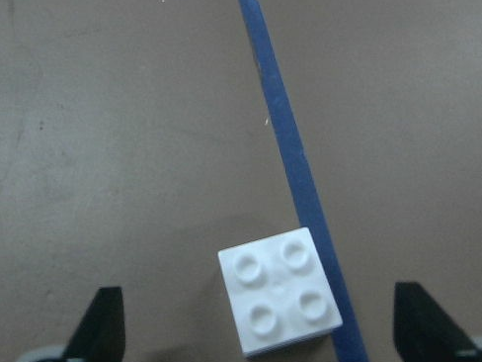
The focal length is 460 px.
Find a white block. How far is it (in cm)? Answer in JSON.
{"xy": [276, 282], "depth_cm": 14.6}
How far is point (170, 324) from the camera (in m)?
0.16
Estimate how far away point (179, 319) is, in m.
0.16
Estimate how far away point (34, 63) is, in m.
0.22
